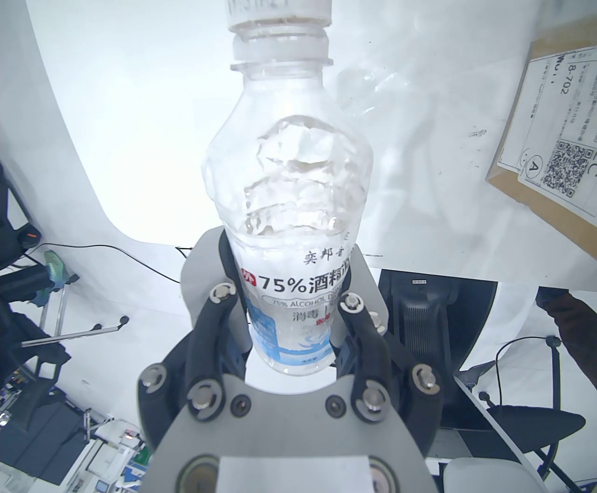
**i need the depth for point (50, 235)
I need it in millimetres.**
~1330 millimetres

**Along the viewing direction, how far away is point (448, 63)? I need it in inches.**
~6.0 inches

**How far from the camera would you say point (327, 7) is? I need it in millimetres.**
~61 millimetres

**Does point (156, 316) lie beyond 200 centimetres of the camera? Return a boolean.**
false

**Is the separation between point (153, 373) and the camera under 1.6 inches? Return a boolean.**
false

